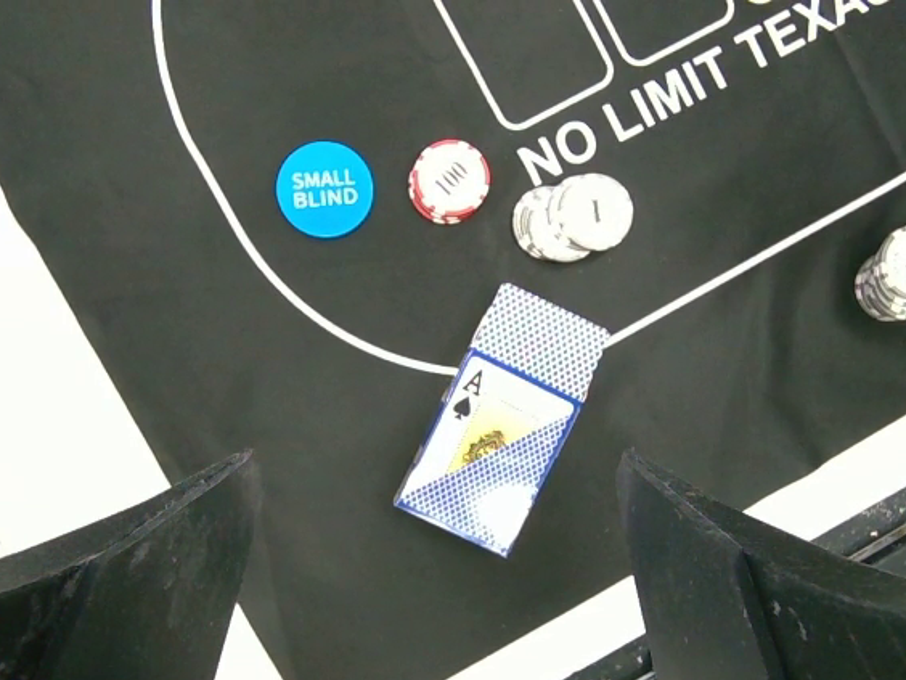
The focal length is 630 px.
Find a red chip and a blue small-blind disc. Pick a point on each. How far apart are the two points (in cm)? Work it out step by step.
Red chip: at (448, 180), depth: about 33.0 cm
Blue small-blind disc: at (325, 188), depth: about 33.2 cm
Difference in the image plane: about 6.6 cm
Depth difference = 33.2 - 33.0 = 0.2 cm
Total distance = sqrt(difference in the image plane^2 + depth difference^2) = sqrt(6.6^2 + 0.2^2) = 6.6 cm
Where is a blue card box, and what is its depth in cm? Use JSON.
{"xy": [501, 418], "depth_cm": 32.4}
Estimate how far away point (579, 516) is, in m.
0.350
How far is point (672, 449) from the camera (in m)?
0.353
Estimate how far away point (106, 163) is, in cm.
32.6
